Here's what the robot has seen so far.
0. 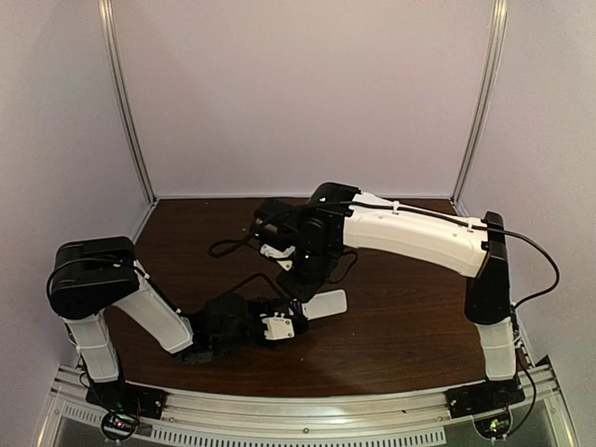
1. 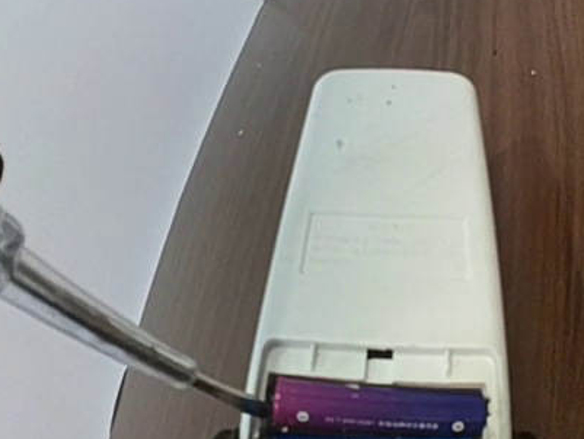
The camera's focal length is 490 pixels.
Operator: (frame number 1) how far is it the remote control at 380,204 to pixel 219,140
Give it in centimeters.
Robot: Around 47.2 cm
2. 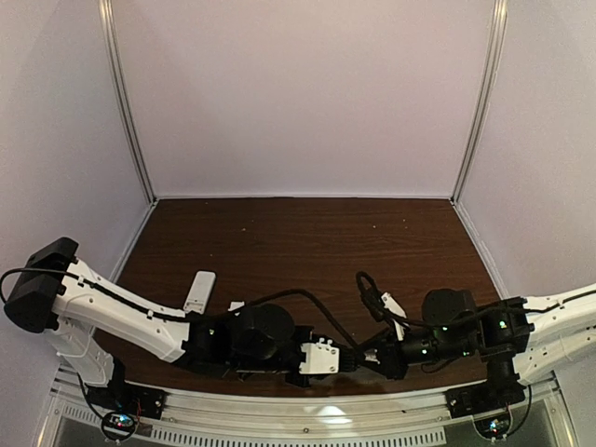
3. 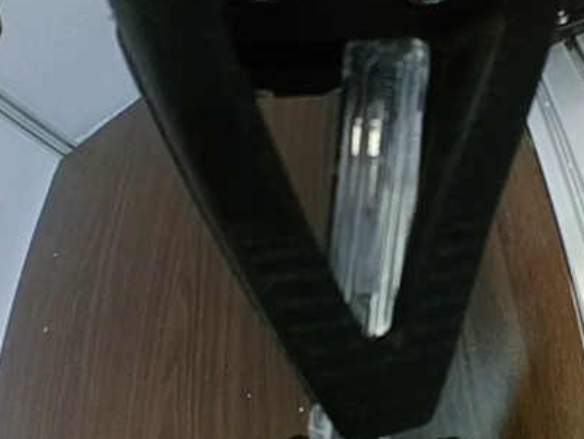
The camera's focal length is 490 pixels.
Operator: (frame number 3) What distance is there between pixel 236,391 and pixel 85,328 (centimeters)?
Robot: Around 24.1 cm
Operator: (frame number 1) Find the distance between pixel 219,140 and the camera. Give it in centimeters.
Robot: Around 56.9 cm
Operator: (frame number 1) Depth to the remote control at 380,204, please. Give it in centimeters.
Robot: Around 11.8 cm
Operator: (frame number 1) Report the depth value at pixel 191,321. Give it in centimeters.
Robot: Around 39.7 cm
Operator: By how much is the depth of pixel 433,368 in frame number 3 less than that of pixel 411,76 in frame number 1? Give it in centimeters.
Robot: 7.9 cm
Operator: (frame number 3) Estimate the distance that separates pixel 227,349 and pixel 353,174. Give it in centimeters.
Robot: Around 27.1 cm
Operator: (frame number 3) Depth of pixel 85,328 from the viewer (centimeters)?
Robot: Around 46.3 cm
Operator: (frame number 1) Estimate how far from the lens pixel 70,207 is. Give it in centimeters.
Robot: Around 58.4 cm
